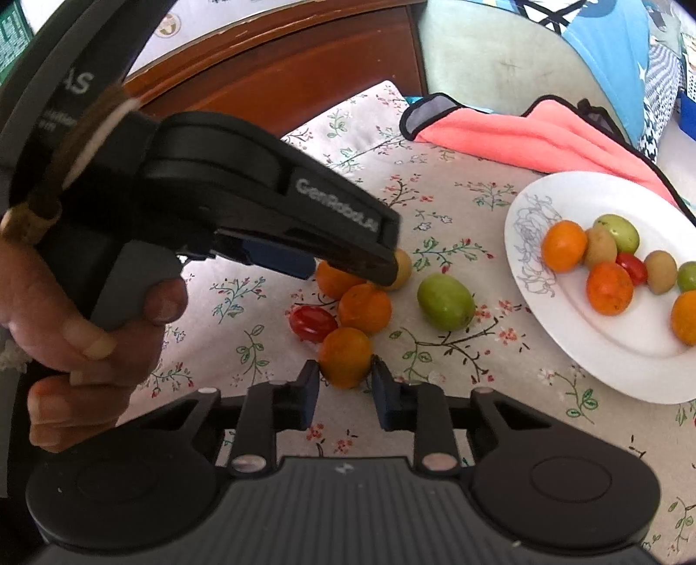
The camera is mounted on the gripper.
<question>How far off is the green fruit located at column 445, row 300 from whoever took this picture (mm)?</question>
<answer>Somewhere near 163 mm.</answer>
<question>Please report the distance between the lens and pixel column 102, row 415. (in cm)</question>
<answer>Approximately 8.1 cm.</answer>
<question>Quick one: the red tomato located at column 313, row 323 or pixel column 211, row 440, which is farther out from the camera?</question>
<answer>The red tomato located at column 313, row 323.</answer>
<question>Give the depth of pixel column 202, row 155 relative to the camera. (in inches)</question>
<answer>2.5 in, roughly.</answer>
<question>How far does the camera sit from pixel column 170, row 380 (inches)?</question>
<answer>8.2 in from the camera.</answer>
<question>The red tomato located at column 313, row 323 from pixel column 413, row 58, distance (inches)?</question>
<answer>approx 16.2 in</answer>
